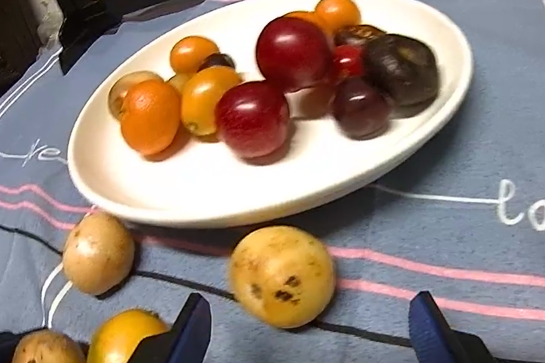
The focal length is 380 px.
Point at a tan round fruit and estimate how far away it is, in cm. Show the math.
Pixel: (280, 269)
Opposite edges: (236, 246), (328, 303)
Span in the image = √((328 - 236)² + (303 - 246)²) = 108 px
True span ≈ 3.9 cm
Distance from the camera = focal length · true span / span in the image = 380 · 3.9 / 108 = 13.7 cm
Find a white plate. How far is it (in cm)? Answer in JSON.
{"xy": [197, 187], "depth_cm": 19.7}
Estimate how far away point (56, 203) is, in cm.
22.2
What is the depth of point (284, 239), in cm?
13.5
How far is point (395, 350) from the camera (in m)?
0.129
